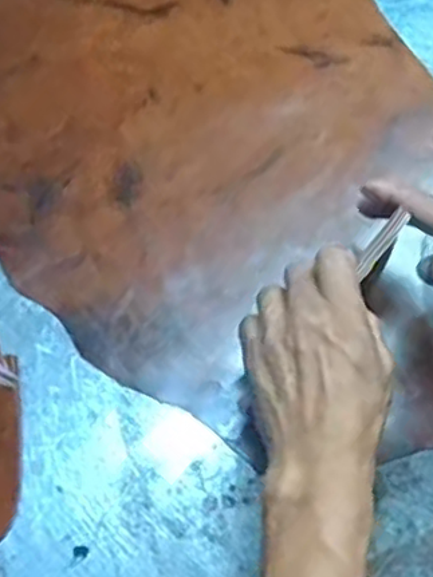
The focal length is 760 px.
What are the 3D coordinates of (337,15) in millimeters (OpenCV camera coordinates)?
(104, -235, 637)

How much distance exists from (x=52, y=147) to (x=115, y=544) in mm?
299

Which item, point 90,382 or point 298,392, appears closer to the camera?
point 298,392

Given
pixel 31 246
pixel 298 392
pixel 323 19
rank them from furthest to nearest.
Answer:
pixel 323 19
pixel 31 246
pixel 298 392

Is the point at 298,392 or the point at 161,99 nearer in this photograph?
the point at 298,392

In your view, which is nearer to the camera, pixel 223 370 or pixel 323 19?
pixel 223 370

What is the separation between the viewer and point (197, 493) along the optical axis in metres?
0.50

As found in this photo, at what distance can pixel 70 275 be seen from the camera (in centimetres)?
55.5

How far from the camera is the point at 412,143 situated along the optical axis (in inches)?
23.15

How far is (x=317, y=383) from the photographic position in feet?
1.33

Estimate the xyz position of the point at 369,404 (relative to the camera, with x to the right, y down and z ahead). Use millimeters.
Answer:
(80, 61, 404)

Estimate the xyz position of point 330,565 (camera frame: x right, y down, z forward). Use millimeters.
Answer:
(52, 126, 357)

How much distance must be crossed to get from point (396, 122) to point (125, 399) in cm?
29.8

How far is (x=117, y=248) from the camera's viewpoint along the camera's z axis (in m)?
0.57

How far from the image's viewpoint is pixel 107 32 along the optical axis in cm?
63.6

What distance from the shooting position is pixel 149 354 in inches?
21.11

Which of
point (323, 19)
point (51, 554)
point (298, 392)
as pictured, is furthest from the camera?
point (323, 19)

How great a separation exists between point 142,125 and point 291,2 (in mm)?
182

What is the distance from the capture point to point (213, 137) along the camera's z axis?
59.9 centimetres

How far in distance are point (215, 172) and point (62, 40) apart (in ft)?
0.60

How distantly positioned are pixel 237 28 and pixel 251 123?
100mm

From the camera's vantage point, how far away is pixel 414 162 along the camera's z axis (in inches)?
23.05

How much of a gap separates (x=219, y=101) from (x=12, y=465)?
321 millimetres
